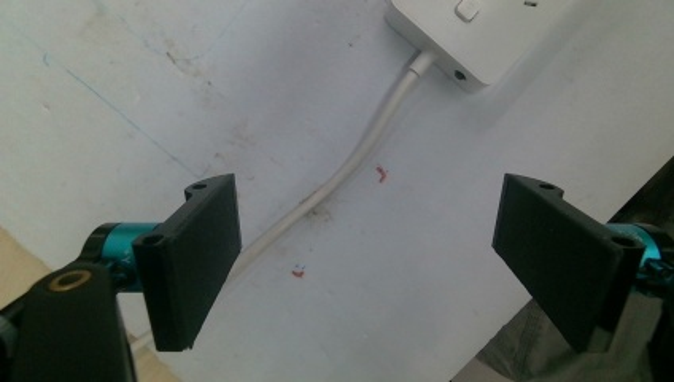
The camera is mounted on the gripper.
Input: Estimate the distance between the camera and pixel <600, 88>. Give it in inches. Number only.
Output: 9.4
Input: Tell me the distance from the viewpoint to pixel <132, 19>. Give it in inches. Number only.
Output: 9.7
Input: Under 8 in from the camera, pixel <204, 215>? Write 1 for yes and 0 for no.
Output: 1
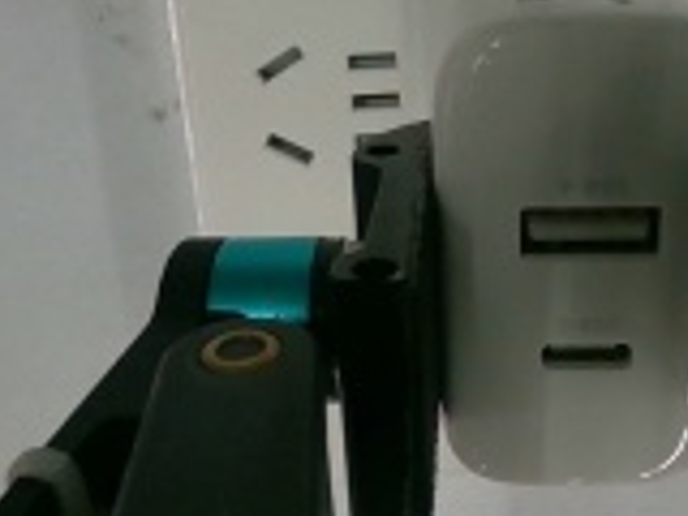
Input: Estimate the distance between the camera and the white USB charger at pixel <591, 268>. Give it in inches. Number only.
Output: 3.8
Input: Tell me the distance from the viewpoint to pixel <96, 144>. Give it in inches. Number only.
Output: 7.2
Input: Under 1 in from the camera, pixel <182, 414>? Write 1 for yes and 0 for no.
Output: 0
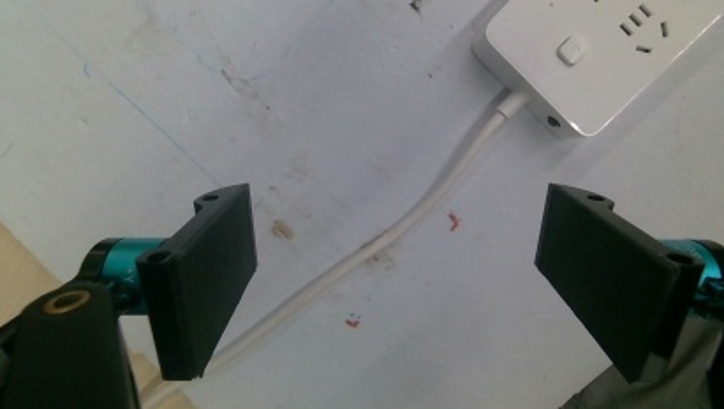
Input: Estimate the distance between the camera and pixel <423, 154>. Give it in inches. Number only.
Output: 9.6
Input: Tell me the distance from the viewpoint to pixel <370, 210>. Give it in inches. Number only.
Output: 9.9
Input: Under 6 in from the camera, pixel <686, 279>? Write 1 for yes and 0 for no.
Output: 1
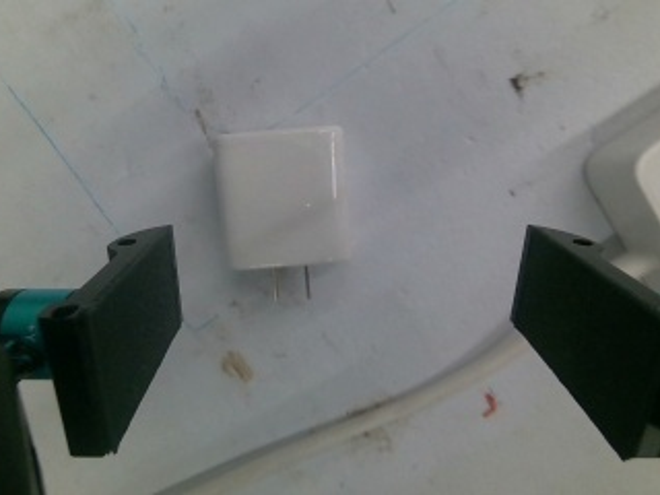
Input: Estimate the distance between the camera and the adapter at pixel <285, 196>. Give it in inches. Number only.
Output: 6.2
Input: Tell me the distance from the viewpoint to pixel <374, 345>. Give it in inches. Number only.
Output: 7.7
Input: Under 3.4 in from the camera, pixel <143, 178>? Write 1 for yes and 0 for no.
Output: 0
